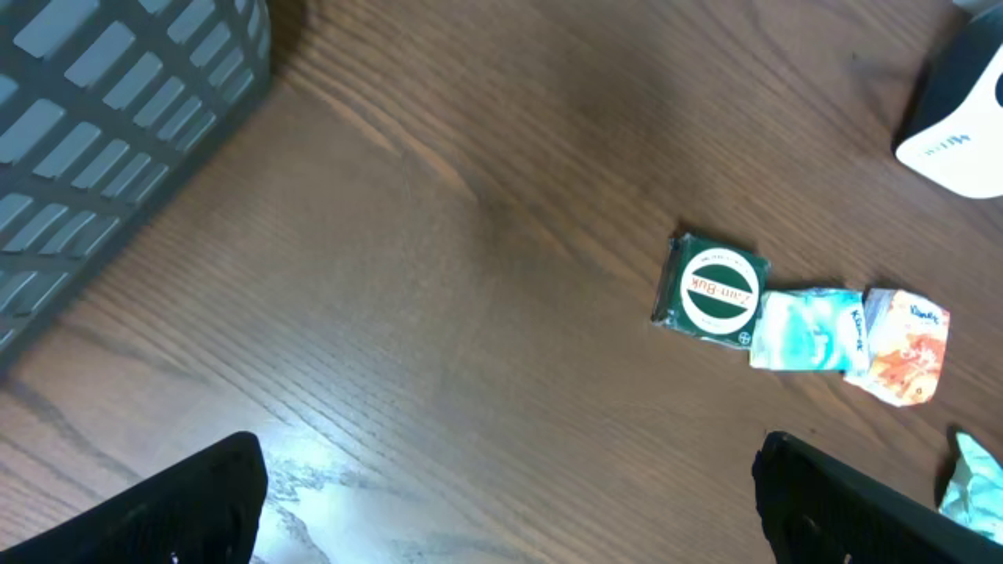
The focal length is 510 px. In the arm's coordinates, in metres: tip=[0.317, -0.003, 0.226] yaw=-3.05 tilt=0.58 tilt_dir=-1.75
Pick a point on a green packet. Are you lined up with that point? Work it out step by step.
Green packet: pixel (712, 282)
Spot straight below the gripper: (439, 372)
Offset right in the picture ≈ 0.172 m
Offset up in the picture ≈ 0.060 m
Picture right, in the arm's axes = (cos(yaw), sin(yaw)) = (cos(-3.05), sin(-3.05)) = (-0.996, -0.091)
Picture up, in the arm's axes = (-sin(yaw), cos(yaw)) = (0.091, -0.996)
Move = offset right × picture right + offset up × picture up = 0.172 × (-0.996, -0.091) + 0.060 × (0.091, -0.996) = (-0.166, -0.075) m
Target = tip + move = (0.317, -0.003) + (-0.166, -0.075) = (0.151, -0.078) m
Distance to move = √((-0.166)² + (-0.075)²) = 0.182 m
Lined up (within 0.02 m)? 0.182 ≥ 0.02, so no
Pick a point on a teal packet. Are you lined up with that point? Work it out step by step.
Teal packet: pixel (809, 337)
Spot straight below the gripper: (439, 372)
Offset right in the picture ≈ 0.238 m
Offset up in the picture ≈ 0.024 m
Picture right, in the arm's axes = (cos(yaw), sin(yaw)) = (cos(-3.05), sin(-3.05)) = (-0.996, -0.091)
Picture up, in the arm's axes = (-sin(yaw), cos(yaw)) = (0.091, -0.996)
Move = offset right × picture right + offset up × picture up = 0.238 × (-0.996, -0.091) + 0.024 × (0.091, -0.996) = (-0.235, -0.046) m
Target = tip + move = (0.317, -0.003) + (-0.235, -0.046) = (0.082, -0.049) m
Distance to move = √((-0.235)² + (-0.046)²) = 0.239 m
Lined up (within 0.02 m)? 0.239 ≥ 0.02, so no
